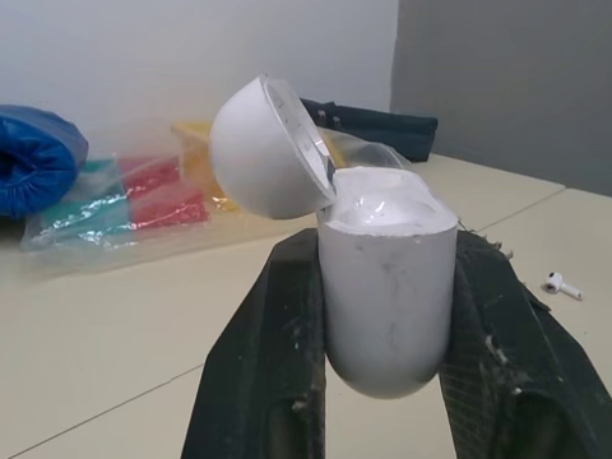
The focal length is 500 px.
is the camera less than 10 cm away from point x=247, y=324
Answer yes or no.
yes
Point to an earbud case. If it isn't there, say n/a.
x=388, y=302
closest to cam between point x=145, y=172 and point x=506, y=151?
point x=145, y=172
